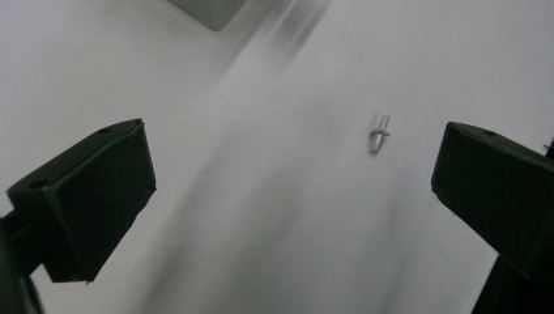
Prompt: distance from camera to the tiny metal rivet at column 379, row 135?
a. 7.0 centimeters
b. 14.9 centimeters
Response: b. 14.9 centimeters

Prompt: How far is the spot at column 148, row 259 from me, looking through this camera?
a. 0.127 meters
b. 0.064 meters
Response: a. 0.127 meters

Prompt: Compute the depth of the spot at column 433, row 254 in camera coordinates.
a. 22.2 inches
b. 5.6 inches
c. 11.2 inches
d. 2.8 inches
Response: b. 5.6 inches

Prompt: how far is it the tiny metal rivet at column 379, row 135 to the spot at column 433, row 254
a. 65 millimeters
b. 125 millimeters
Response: a. 65 millimeters

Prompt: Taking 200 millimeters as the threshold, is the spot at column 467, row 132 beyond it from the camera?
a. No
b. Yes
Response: a. No

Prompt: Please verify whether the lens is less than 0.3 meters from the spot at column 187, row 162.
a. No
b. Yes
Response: b. Yes

